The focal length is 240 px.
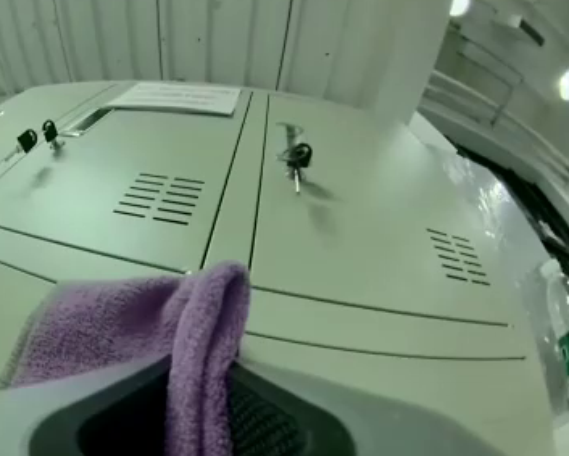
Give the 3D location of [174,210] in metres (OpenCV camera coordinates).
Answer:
(-0.088, -0.015, 0.184)

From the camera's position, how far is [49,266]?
0.375 feet

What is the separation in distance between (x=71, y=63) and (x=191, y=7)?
97.2 centimetres

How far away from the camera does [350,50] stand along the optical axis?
4.207ft

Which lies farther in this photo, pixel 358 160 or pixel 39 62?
pixel 39 62

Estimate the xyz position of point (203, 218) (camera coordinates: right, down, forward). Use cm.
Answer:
(-6.3, -0.8, 18.6)

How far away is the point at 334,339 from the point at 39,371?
17.5 centimetres

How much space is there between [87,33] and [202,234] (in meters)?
1.900

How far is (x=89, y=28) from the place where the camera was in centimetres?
96.6

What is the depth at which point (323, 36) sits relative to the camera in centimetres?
122.5

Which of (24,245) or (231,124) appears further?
(231,124)

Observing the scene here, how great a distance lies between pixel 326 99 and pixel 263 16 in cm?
60.7

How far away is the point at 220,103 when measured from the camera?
362mm

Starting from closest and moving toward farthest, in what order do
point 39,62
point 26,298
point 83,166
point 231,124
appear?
point 26,298
point 83,166
point 231,124
point 39,62

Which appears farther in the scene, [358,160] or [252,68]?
[252,68]

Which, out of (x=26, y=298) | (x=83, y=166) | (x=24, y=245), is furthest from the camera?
(x=83, y=166)

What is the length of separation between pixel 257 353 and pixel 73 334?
4.06 inches

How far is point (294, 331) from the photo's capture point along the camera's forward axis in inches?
5.68

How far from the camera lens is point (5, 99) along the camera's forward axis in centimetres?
104.7

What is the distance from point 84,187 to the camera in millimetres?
173

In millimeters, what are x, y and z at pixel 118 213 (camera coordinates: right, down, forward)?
(-131, -13, 164)

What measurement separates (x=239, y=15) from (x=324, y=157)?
137.2cm

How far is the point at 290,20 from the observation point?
3.784ft
